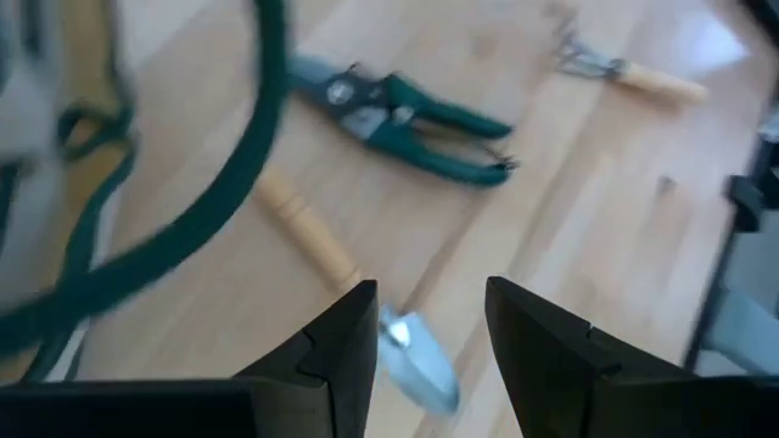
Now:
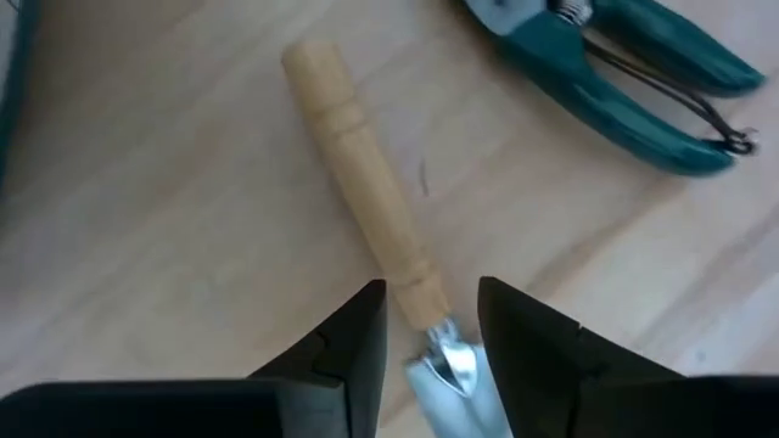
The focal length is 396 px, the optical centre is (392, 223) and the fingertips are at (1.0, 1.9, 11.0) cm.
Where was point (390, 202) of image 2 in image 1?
[330, 245]
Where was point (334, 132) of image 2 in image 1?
[290, 214]
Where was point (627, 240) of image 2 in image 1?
[470, 234]
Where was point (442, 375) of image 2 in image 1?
[387, 341]
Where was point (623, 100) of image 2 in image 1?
[440, 158]
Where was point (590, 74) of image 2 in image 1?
[421, 148]
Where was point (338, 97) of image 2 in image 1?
[289, 196]
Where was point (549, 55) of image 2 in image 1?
[395, 144]
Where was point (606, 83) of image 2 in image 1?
[429, 151]
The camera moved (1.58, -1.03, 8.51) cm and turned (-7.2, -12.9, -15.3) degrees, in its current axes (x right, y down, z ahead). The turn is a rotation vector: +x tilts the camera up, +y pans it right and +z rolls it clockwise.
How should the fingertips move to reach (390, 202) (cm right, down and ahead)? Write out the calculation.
In image 1: (330, 245)
Lens distortion: small
With the camera's turn undone = (330, 245) rotated by (7.2, 12.9, 15.3) degrees = (422, 190)
Shift in x = 422 - 390 = 32 px
Pixels from centre = 422 - 392 = 30 px
Depth = (focal length · move right - pixels from centre · move ahead) / shift = (396 · 1.58 - 30 · 8.51) / 32 = (625.68 - 255.3) / 32 = 370.38 / 32 = 11.6 cm
Right of the camera = (x - centre x) · depth / focal length = (390 - 392) · 11.6 / 396 = -0.1 cm
Down from the camera = (y - centre y) · depth / focal length = (202 - 223) · 11.6 / 396 = -0.6 cm
From the fingertips = (right, down, depth) - fingertips = (-0.1, -0.6, 11.6) - (1.0, 1.9, 11.0) = (-1.1, -2.5, 0.6) cm
Between the fingers? no
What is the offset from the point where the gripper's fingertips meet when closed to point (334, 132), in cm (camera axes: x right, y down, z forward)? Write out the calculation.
In image 1: (290, 214)
Lens distortion: small
With the camera's turn undone = (290, 214) rotated by (7.2, 12.9, 15.3) degrees = (392, 151)
Shift in x = 392 - 334 = 58 px
Pixels from centre = 392 - 392 = 0 px
Depth = (focal length · move right - pixels from centre · move ahead) / shift = (396 · 1.58 - 0 · 8.51) / 58 = (625.68 - 0) / 58 = 625.68 / 58 = 10.8 cm
Right of the camera = (x - centre x) · depth / focal length = (334 - 392) · 10.8 / 396 = -1.6 cm
Down from the camera = (y - centre y) · depth / focal length = (132 - 223) · 10.8 / 396 = -2.5 cm
From the fingertips = (right, down, depth) - fingertips = (-1.6, -2.5, 10.8) - (1.0, 1.9, 11.0) = (-2.6, -4.4, -0.2) cm
Between the fingers? no
